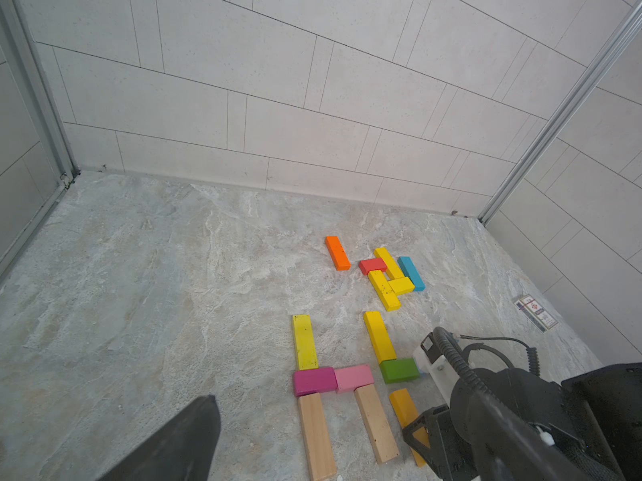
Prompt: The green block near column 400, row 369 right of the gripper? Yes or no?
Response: yes

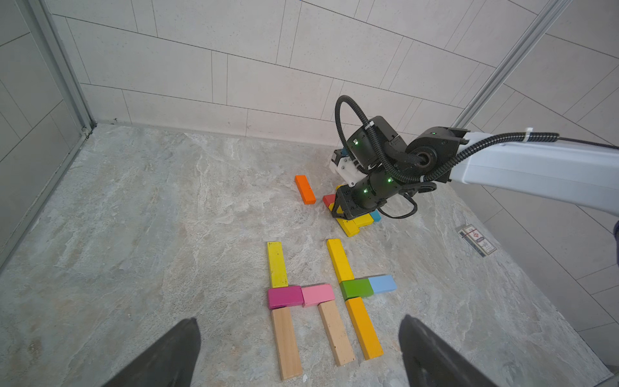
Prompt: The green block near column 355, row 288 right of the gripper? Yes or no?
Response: yes

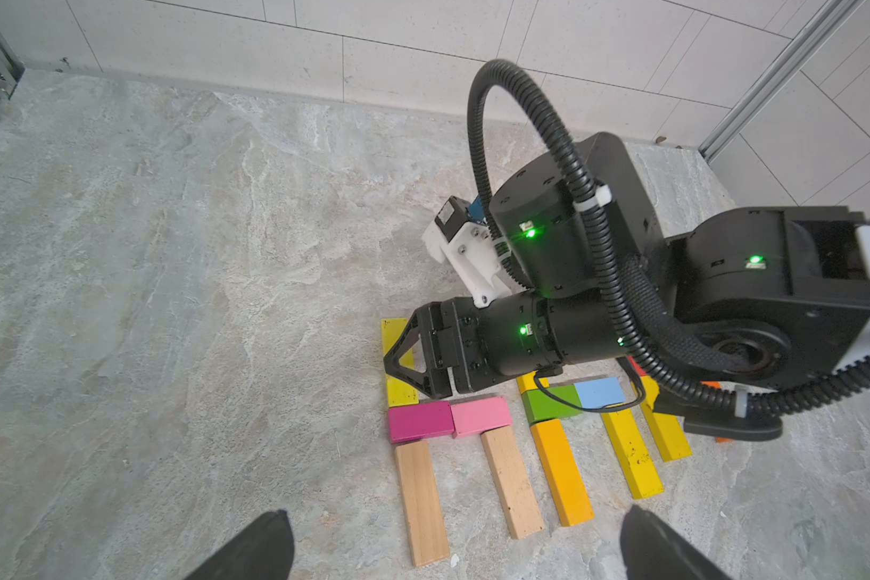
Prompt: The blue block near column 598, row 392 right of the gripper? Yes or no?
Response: yes

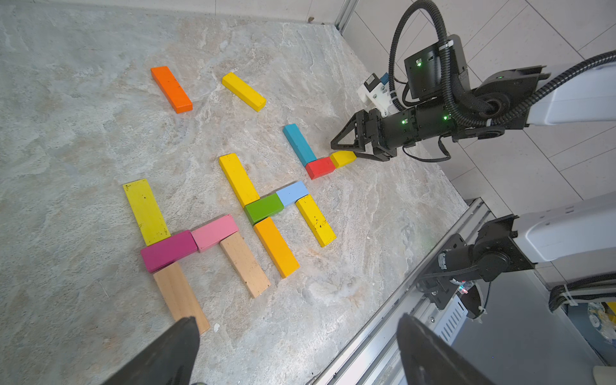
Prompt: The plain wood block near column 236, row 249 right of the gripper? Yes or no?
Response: no

